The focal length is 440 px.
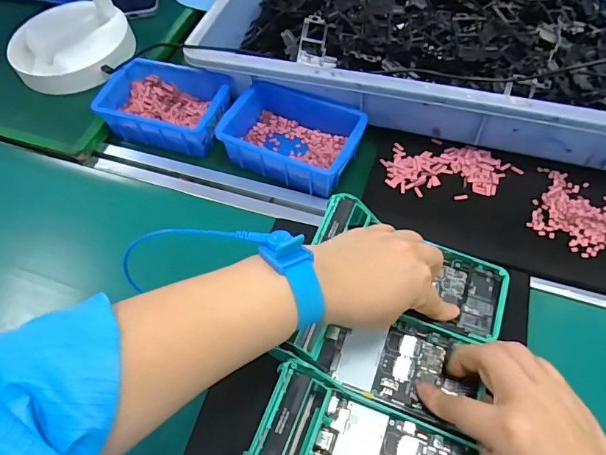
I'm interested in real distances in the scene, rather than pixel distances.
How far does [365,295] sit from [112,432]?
0.566 feet

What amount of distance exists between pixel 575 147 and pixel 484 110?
0.337ft

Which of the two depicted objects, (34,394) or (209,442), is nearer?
(34,394)

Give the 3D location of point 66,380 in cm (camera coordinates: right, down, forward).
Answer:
(-11.4, 7.4, 21.3)

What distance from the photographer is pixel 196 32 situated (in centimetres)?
50.7

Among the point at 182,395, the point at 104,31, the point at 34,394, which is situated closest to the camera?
the point at 34,394

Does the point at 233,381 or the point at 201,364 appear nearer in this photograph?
the point at 201,364

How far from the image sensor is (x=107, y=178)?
0.715m

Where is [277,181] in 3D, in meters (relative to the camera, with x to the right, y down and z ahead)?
(-0.028, -0.051, 0.496)

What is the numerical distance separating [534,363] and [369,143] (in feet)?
0.952

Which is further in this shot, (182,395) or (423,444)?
(423,444)

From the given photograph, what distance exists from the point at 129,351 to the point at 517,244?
35.4 cm

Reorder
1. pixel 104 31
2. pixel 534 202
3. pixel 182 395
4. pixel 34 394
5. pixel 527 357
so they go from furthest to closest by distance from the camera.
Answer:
pixel 104 31 > pixel 534 202 > pixel 527 357 > pixel 182 395 > pixel 34 394

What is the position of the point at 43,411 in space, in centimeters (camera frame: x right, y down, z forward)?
(-12.0, 8.5, 20.3)

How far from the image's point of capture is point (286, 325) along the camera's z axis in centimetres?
28.2

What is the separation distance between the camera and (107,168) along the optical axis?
0.516 metres

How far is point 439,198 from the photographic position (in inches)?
18.13

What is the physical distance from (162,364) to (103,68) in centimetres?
44.2

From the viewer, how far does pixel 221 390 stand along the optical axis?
37.8 centimetres

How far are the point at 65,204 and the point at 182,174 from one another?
0.896 ft

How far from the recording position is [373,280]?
308 mm

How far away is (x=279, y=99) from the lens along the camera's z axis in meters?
0.518

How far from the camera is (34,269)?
645 mm
